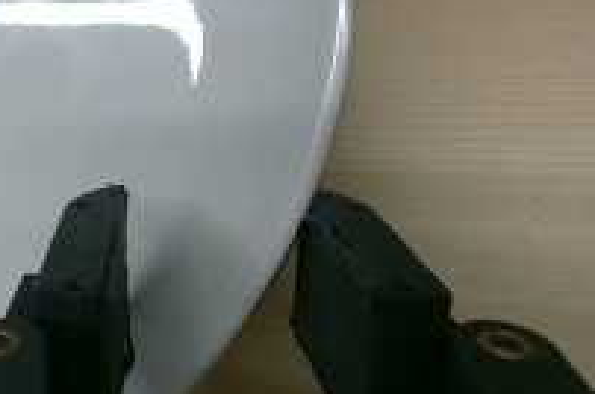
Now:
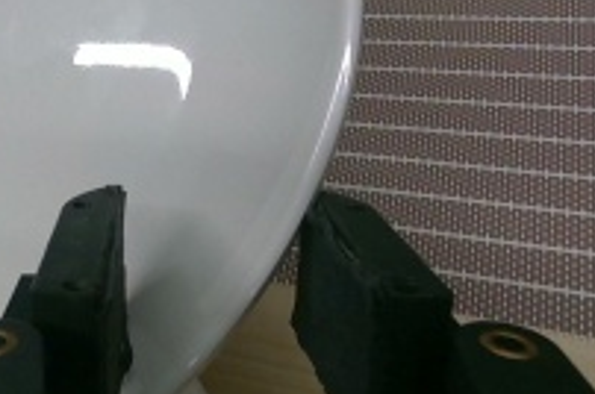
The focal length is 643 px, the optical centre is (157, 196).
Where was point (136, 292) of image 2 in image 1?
moved
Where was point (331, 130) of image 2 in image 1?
moved
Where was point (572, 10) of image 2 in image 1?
out of view
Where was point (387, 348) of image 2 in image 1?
on the gripper
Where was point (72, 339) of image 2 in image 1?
on the gripper
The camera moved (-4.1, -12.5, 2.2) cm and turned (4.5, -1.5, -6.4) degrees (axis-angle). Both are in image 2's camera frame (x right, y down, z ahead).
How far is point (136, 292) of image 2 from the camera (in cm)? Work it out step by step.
In image 1: it moved, so can't triangulate
Depth by eye ≈ 9.6 cm
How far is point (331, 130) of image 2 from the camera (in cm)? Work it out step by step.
In image 1: it moved, so can't triangulate
Depth by eye ≈ 8.6 cm
